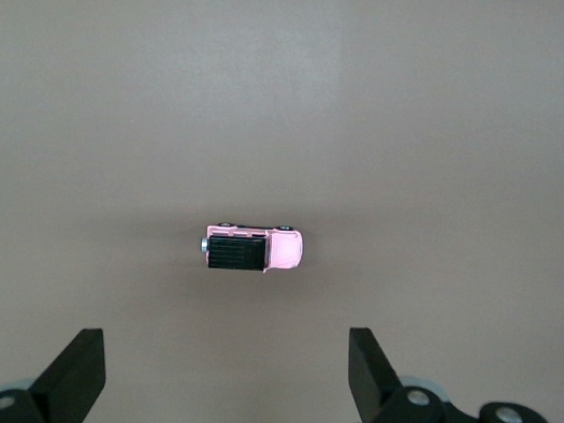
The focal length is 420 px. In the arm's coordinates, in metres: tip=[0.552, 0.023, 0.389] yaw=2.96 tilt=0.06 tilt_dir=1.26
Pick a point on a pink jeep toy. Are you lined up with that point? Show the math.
Pink jeep toy: pixel (232, 247)
Going straight down, the gripper lands at: (248, 181)
Error right in the picture ≈ -0.020 m
Error up in the picture ≈ -0.075 m
Picture right, in the arm's axes = (cos(yaw), sin(yaw)) = (cos(2.96), sin(2.96)) = (-0.984, 0.181)
Picture up, in the arm's axes = (-sin(yaw), cos(yaw)) = (-0.181, -0.984)
Move = error right × picture right + error up × picture up = -0.020 × (-0.984, 0.181) + (-0.075) × (-0.181, -0.984) = (0.033, 0.070) m
New position = tip + move = (0.552, 0.023) + (0.033, 0.070) = (0.585, 0.093) m
Distance to move = √(0.033² + 0.070²) = 0.077 m
Lined up (within 0.02 m)? 0.077 ≥ 0.02, so no
